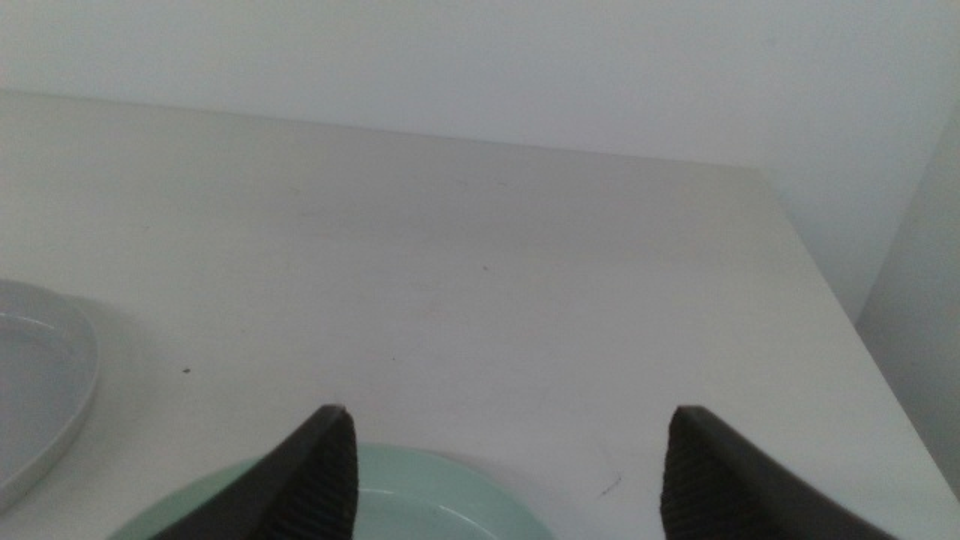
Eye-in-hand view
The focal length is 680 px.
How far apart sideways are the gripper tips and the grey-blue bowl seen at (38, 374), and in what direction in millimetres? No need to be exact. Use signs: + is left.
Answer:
224
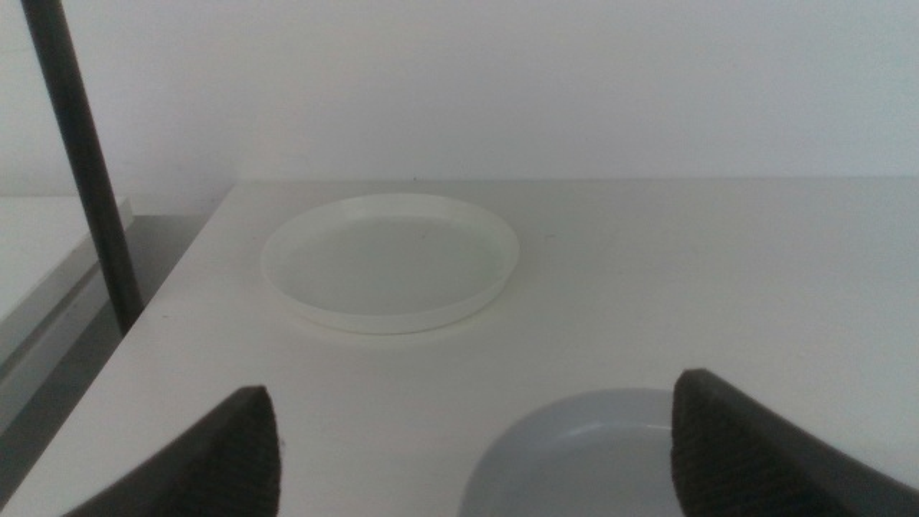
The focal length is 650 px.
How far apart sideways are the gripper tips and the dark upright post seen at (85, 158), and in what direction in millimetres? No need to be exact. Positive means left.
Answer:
238
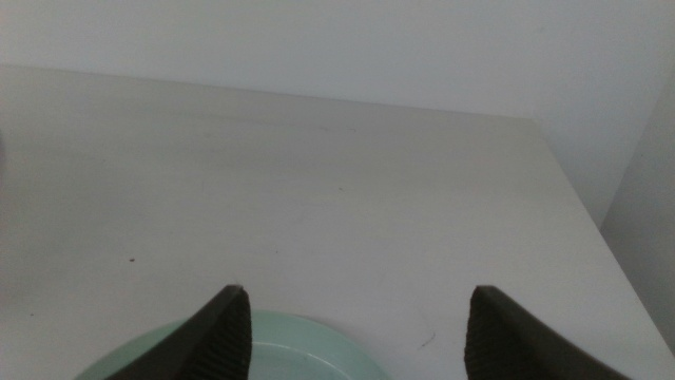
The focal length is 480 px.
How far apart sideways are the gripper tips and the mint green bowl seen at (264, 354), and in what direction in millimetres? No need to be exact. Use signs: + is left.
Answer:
50
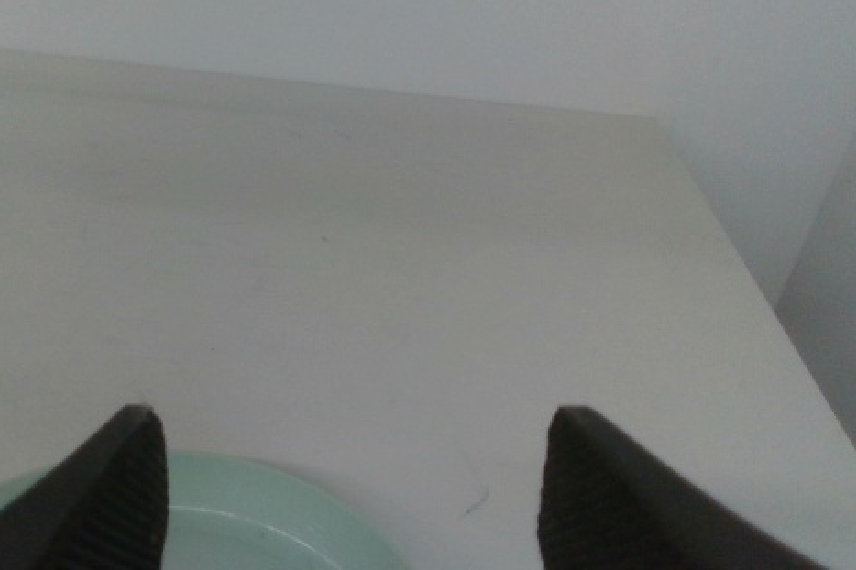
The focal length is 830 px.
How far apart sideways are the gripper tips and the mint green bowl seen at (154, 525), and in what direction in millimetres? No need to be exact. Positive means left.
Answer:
28
